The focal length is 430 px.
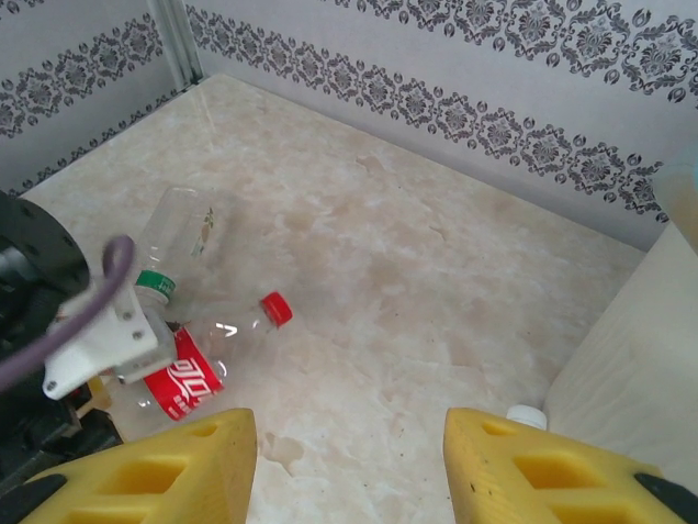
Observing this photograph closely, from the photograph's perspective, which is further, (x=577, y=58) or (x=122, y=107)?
(x=122, y=107)

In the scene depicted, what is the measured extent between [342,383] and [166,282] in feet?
0.704

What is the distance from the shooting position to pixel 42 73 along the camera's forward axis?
0.609 m

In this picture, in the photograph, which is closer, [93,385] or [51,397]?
[51,397]

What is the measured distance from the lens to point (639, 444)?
0.236 metres

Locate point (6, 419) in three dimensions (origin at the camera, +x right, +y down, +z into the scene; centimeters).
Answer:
(-19.2, 8.8, 23.8)

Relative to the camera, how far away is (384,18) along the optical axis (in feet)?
1.731

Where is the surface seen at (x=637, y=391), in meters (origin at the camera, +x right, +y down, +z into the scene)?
(0.157, 0.071, 0.232)

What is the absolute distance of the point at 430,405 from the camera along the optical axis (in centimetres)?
40.9

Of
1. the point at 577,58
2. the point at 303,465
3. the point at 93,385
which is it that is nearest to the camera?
the point at 93,385

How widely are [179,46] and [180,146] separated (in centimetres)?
23.5

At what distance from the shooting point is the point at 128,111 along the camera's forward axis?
75.1cm

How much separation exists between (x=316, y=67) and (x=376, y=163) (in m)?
0.172

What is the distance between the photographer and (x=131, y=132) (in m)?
0.672

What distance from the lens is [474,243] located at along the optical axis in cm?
52.7

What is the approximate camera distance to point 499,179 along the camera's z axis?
1.924 feet

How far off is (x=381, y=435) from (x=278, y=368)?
0.120 meters

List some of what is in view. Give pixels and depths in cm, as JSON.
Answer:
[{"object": "off-white bin", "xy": [644, 360], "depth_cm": 22.5}]
